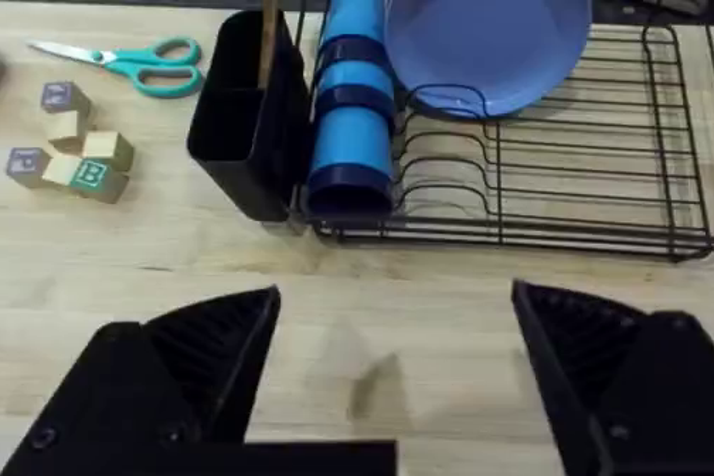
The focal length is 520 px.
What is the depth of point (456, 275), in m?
0.483
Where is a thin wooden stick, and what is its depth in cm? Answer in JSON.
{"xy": [269, 41], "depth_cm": 40.8}
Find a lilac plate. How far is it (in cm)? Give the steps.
Position in the image: (497, 51)
Edge pixels: (390, 59), (577, 59)
Size in the image = 577 - 390 = 187 px
Real size ≈ 17.0 cm
Depth = focal length × real size / size in the image = 520 × 17.0 / 187 = 47.3 cm
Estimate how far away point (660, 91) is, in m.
0.555
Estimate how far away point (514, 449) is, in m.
0.428
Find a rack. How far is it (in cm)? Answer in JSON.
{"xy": [568, 169], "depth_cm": 52.1}
